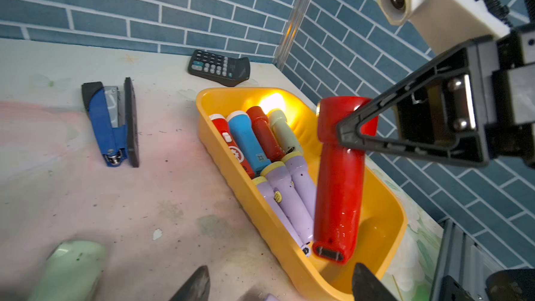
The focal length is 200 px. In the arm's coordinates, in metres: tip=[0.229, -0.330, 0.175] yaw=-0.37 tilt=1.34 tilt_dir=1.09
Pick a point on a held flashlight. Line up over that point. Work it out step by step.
Held flashlight: at (339, 184)
Going straight down, the gripper lands: below the image
Gap right in the image ~ 0.045 m
Gap up in the image ~ 0.058 m
Image right, in the arm's axes = (cos(yaw), sin(yaw)) = (cos(-0.37), sin(-0.37)) = (0.932, -0.362)
Image up, in the arm's axes = (-sin(yaw), cos(yaw)) = (0.362, 0.932)
Move = gap right * image right + gap up * image up = 0.045 * (0.932, -0.362) + 0.058 * (0.362, 0.932) = (0.063, 0.038) m
New position = tip + move = (0.229, -0.330) + (0.063, 0.038) = (0.292, -0.292) m
Length of the move = sqrt(0.063**2 + 0.038**2) = 0.074 m
Lined up before moving (within 0.02 m)? 0.074 >= 0.02, so no
